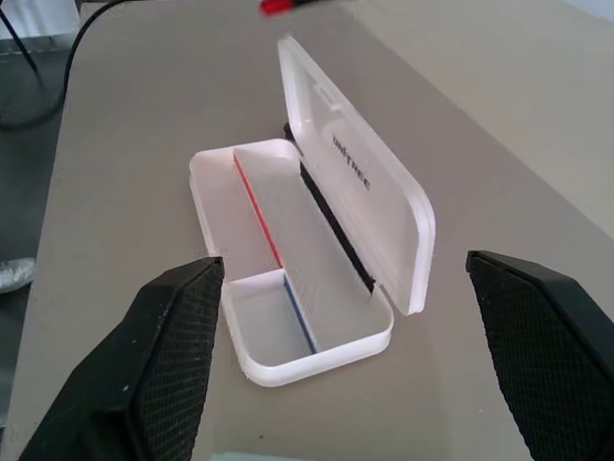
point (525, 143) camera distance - 404 millimetres
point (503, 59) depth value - 540 millimetres
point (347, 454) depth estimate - 206 millimetres
